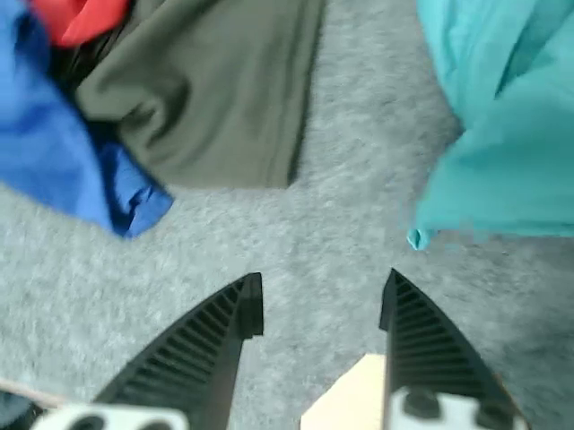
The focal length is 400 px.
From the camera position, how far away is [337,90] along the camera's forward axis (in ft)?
0.81

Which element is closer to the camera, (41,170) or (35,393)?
(41,170)

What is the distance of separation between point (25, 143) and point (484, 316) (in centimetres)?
29.7

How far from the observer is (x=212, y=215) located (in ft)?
0.91

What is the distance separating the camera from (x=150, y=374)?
0.287ft

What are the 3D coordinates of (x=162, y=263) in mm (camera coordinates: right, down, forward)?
(-88, 34, 290)

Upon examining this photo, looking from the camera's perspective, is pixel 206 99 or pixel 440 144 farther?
pixel 206 99

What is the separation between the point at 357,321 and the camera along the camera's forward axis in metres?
0.25

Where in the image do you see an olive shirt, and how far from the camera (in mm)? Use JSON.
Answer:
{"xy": [220, 90], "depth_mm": 257}

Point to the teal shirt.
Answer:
(502,134)

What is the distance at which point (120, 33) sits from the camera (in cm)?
25.5

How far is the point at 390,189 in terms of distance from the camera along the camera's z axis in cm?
24.3

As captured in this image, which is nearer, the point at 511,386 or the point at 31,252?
the point at 511,386

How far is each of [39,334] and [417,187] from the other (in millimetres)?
308

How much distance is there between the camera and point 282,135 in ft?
0.81

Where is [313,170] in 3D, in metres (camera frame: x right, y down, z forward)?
(0.018, -0.029, 0.255)

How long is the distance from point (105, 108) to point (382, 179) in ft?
0.58

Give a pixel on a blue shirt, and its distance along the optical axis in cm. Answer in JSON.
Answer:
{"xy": [54, 144], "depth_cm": 25.9}

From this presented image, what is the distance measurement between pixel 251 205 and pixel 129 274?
109mm

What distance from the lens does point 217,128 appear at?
260mm
